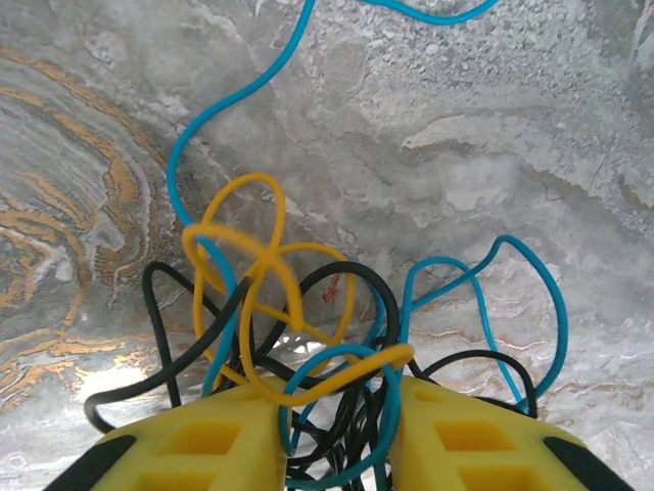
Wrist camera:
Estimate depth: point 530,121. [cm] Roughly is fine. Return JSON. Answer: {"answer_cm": 11}
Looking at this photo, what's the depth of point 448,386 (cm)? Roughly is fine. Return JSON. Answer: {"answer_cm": 13}
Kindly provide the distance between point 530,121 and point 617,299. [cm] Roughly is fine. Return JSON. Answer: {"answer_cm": 8}
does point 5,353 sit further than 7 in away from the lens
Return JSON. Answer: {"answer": false}
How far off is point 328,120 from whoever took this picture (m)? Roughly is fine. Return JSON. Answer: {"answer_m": 0.10}
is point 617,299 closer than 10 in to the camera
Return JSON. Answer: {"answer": true}
